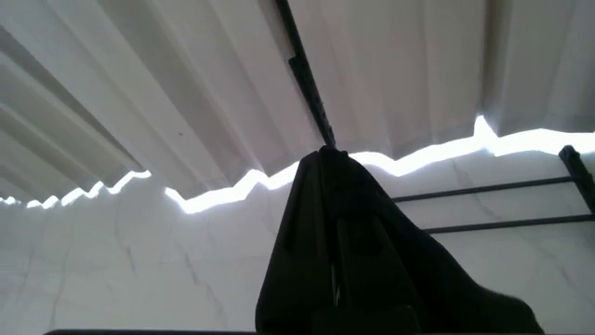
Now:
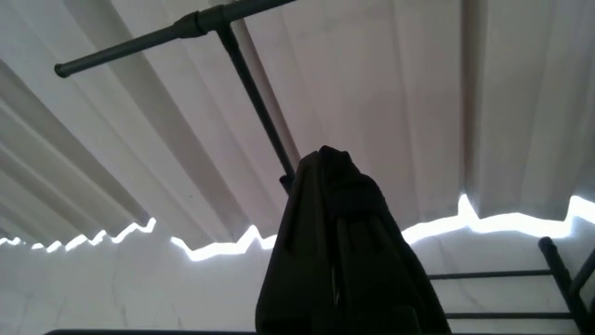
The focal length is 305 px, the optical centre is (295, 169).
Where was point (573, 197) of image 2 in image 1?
out of view
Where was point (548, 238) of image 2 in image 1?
[570, 147]
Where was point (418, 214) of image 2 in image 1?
[431, 135]
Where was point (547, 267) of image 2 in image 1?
[568, 174]
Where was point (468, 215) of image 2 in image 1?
[484, 135]
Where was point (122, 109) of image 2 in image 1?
[101, 23]
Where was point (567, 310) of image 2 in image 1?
[589, 212]
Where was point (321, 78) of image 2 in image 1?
out of view
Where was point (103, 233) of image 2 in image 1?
[100, 184]
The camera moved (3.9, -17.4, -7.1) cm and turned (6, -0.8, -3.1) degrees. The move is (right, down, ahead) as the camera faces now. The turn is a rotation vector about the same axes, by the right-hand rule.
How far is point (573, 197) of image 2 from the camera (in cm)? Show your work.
Same point in image 1: out of view, so can't triangulate
Depth ≈ 108.3 cm
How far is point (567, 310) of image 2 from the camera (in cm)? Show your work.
Same point in image 1: (589, 212)
Lens distortion: small
Without the rotation = (589, 212) rotated by (-6, 0.8, 3.1) degrees = (601, 263)
Parallax in y = 263 − 310 = -47 px
Pixels from centre = 263 − 169 = 94 px
Depth = (focal length × move down − pixels from centre × move ahead) / parallax = (305 × (-17.4) − 94 × (-7.1)) / (-47) = (-5307 − (-667.4)) / (-47) = -4639.6 / (-47) = 98.7 cm
